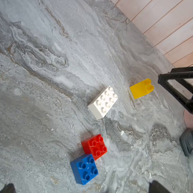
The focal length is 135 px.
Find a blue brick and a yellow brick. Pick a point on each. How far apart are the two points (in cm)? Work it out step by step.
Blue brick: pixel (83, 169), depth: about 19.1 cm
Yellow brick: pixel (141, 89), depth: about 31.7 cm
Difference across the image: about 18.5 cm
Depth difference = 31.7 - 19.1 = 12.6 cm
Straight-line distance = sqrt(difference across the image^2 + depth difference^2) = sqrt(18.5^2 + 12.6^2) = 22.4 cm
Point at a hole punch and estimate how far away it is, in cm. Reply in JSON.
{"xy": [191, 142], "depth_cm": 42.8}
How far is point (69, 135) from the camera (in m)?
0.218
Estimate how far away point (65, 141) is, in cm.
21.1
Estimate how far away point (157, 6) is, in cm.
40.6
